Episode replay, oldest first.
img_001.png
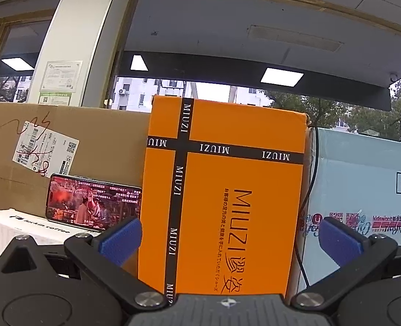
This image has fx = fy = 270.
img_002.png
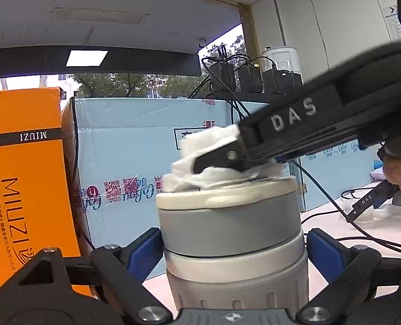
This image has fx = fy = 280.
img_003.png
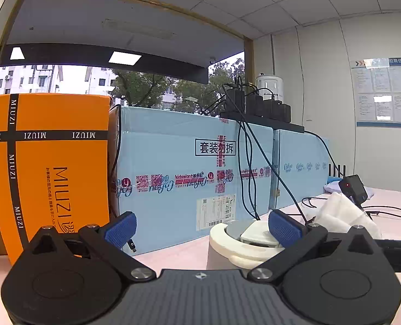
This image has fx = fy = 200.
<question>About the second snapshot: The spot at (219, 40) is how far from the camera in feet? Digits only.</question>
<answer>12.6</answer>
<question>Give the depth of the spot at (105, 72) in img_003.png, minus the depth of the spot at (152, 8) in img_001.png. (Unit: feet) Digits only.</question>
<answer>1.8</answer>
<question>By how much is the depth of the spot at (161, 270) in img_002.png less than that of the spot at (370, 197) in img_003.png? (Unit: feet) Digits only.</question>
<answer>1.0</answer>
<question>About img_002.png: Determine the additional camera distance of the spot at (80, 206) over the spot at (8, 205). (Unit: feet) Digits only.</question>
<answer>0.3</answer>
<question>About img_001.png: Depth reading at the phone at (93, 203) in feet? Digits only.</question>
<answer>1.3</answer>
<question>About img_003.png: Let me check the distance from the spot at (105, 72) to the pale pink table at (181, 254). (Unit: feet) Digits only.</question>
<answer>12.4</answer>
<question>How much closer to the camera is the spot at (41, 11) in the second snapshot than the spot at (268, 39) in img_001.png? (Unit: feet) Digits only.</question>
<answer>2.3</answer>
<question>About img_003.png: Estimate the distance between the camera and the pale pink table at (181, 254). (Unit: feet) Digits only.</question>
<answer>1.2</answer>
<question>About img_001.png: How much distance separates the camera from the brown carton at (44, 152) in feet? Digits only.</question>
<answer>1.4</answer>
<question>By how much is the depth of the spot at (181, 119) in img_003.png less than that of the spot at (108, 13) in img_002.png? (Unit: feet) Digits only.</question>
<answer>7.9</answer>
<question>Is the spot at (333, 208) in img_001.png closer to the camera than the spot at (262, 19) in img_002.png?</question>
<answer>Yes</answer>
